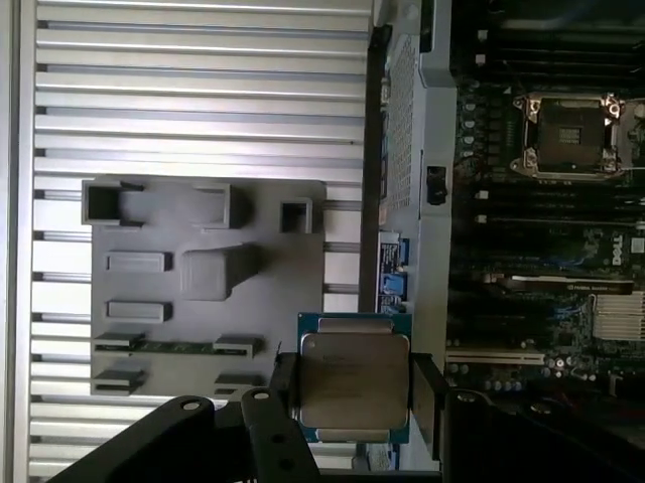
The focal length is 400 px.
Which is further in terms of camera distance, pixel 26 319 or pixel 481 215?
pixel 26 319

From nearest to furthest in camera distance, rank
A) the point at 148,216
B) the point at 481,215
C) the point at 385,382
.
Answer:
the point at 385,382, the point at 481,215, the point at 148,216

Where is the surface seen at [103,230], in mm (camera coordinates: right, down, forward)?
(-206, -14, 371)

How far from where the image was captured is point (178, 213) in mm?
371

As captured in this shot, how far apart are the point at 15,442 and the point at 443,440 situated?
0.458 metres

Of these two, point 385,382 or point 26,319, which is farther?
point 26,319

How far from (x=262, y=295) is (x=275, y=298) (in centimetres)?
1.3

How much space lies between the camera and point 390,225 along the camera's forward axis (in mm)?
290

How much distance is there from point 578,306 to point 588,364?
0.180 feet

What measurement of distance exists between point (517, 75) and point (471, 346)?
243 mm

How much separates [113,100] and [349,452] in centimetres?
40.6

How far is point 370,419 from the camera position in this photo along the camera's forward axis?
0.514 feet

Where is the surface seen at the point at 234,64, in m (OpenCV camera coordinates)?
(-0.083, -0.170, 0.371)

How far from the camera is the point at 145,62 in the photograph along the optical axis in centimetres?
37.2

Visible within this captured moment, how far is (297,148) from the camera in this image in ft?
1.223

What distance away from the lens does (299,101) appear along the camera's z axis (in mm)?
371

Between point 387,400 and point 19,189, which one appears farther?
point 19,189

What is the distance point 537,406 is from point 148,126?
382 mm

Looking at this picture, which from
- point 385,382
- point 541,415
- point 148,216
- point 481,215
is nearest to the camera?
point 541,415

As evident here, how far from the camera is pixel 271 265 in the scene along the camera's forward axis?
14.65 inches

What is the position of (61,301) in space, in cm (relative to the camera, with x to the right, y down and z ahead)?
(-25.3, 5.3, 38.2)

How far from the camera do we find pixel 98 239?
37.1cm

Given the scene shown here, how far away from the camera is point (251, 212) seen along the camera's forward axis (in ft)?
1.216
